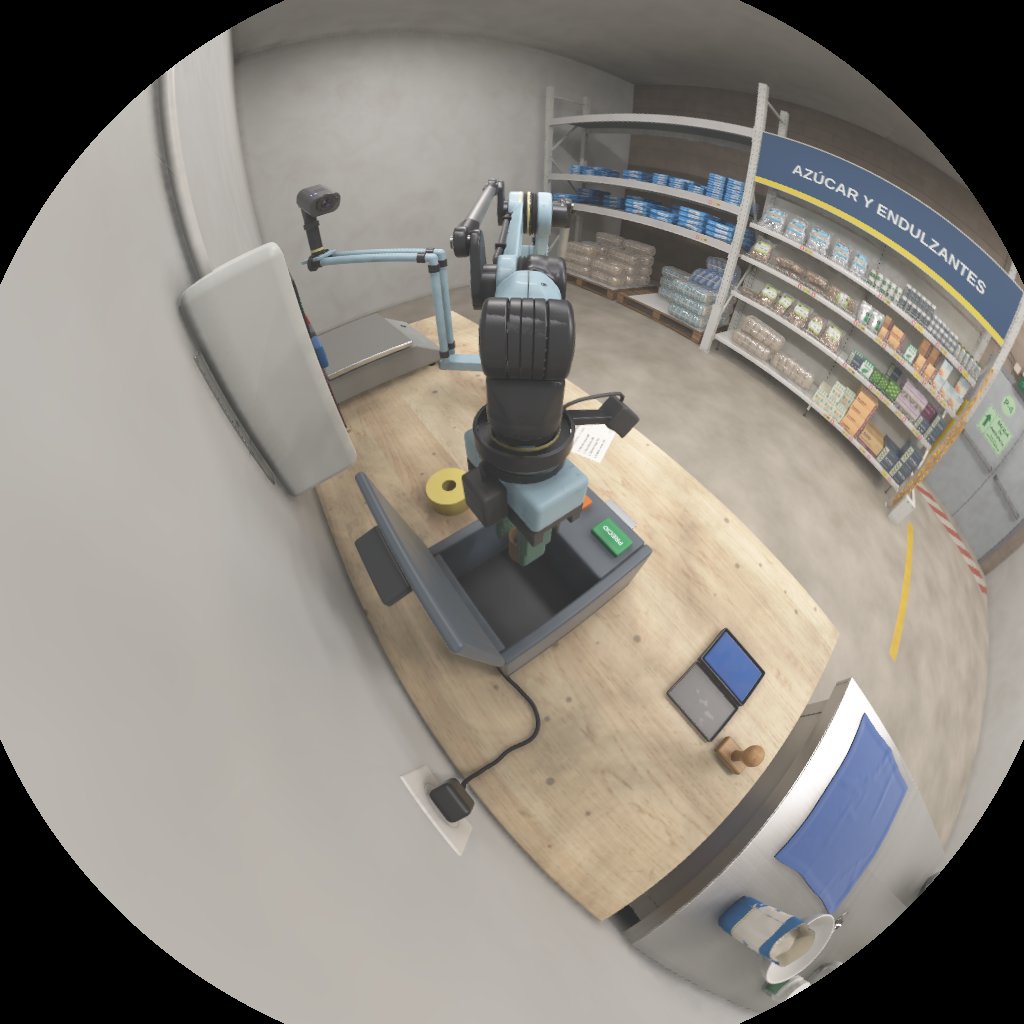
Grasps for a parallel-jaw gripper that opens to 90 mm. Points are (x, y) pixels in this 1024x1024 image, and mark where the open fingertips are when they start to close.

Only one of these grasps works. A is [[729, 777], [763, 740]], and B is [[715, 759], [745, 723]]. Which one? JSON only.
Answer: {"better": "A", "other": "misses"}

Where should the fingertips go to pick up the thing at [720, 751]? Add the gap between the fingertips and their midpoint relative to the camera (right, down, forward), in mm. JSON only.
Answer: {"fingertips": [[730, 775], [758, 736]], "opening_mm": 69, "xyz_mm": [311, 325, 289]}

